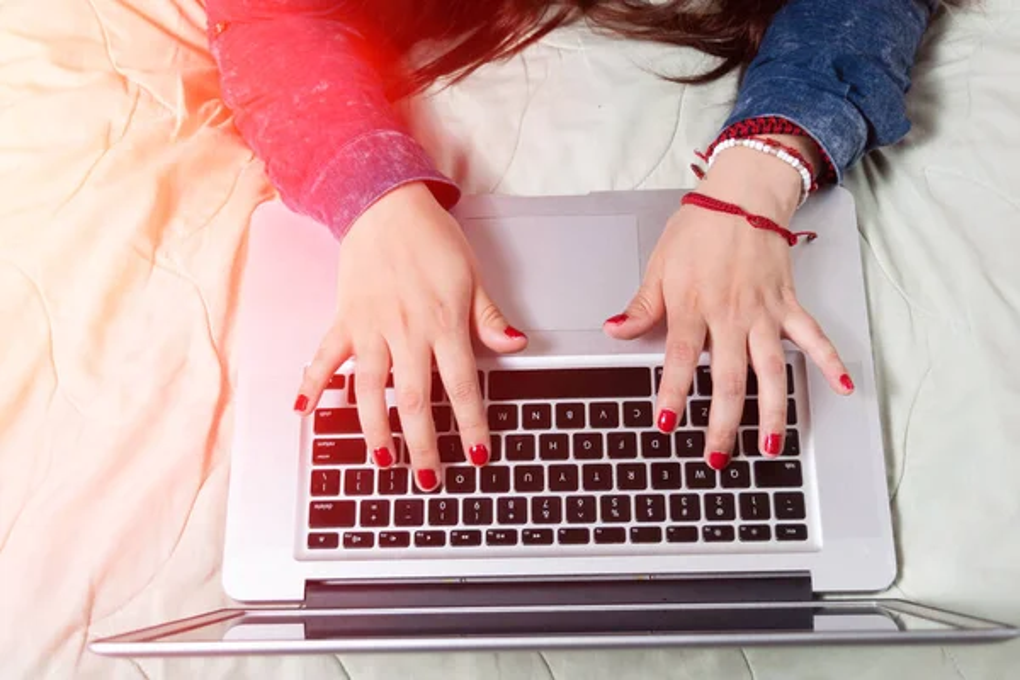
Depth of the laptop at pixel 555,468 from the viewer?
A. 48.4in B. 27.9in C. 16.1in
B.
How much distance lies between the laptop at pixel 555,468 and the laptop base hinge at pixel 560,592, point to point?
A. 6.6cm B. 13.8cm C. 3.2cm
A.
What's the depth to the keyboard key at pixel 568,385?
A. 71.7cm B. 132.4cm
A.
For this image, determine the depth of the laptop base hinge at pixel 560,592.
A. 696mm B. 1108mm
A.
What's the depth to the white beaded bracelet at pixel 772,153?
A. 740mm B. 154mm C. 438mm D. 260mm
A.
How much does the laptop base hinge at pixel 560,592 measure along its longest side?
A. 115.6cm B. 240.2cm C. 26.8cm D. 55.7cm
C.
